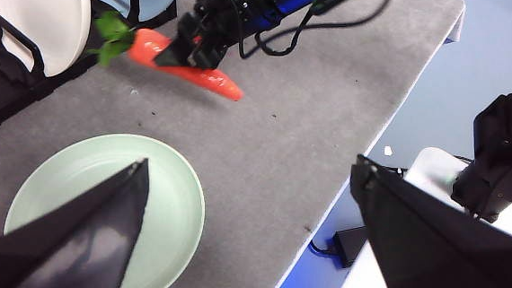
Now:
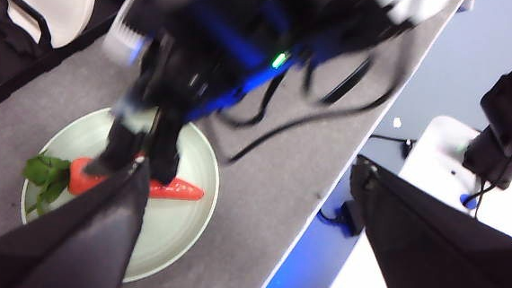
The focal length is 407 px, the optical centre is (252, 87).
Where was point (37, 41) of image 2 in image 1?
[30, 70]
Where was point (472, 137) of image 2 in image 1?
[460, 169]
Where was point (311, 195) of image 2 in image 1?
[301, 228]
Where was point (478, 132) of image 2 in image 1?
[466, 164]
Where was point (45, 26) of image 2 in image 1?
[38, 55]
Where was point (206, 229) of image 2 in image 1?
[194, 263]
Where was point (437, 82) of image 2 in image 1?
[428, 110]
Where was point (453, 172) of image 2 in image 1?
hidden
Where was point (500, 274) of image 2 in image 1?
on the gripper
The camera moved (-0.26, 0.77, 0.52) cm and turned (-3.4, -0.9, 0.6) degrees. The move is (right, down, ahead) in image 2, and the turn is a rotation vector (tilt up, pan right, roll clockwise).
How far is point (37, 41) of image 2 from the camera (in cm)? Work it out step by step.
Match in image 1: (30, 70)
Lens distortion: small
Without the rotation = (30, 70) rotated by (3.4, 0.9, -0.6) degrees = (37, 48)
Parallax in y = 48 - 41 = 7 px, too small to triangulate
Estimated depth: about 54.3 cm
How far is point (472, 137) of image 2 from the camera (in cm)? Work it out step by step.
Match in image 1: (460, 169)
Lens distortion: small
Without the rotation = (460, 169) rotated by (3.4, 0.9, -0.6) degrees = (467, 142)
Parallax in x = 467 - 472 = -5 px, too small to triangulate
Estimated depth: about 53.3 cm
